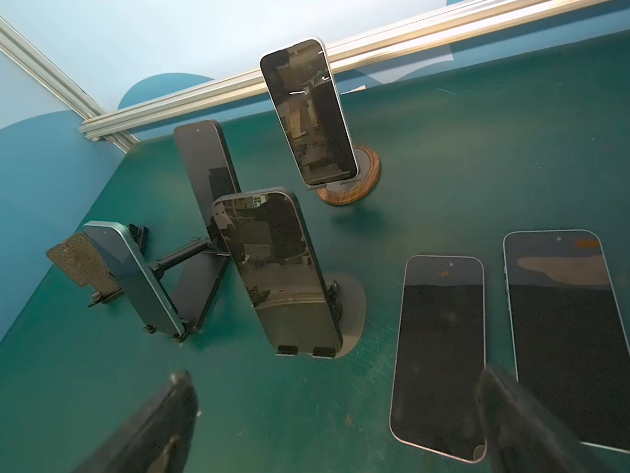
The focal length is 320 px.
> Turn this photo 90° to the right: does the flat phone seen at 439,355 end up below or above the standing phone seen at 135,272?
Below.
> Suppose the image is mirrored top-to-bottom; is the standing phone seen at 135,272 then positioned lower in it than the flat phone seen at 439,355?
Yes.
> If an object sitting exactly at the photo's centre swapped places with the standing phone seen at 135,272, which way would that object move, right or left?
Left.
